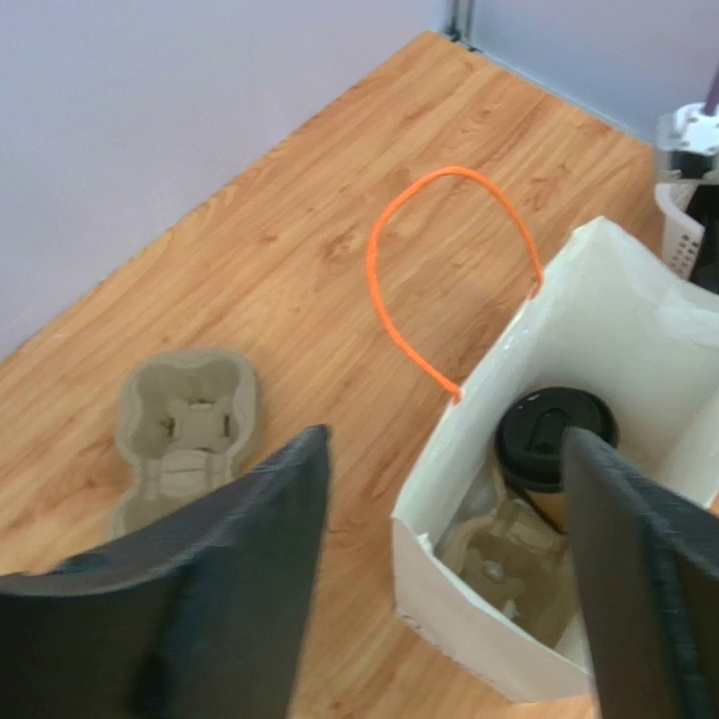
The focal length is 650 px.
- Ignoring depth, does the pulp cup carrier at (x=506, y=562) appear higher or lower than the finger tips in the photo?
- Lower.
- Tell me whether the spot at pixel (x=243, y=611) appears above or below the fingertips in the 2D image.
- Below.
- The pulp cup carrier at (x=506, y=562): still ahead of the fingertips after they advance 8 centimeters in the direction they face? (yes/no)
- Yes.
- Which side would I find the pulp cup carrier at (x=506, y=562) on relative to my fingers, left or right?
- Right.
